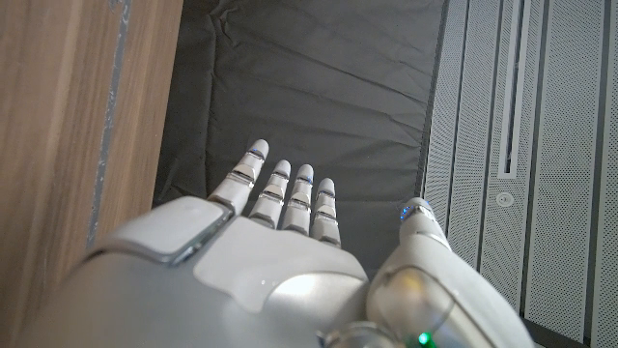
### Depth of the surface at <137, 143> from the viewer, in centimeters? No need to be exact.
32

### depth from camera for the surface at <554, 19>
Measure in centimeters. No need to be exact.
101

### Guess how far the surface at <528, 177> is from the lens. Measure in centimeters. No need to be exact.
105

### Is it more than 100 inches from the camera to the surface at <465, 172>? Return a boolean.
False

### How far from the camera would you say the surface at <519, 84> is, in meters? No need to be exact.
1.11

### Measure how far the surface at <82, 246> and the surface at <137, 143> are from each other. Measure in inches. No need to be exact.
6

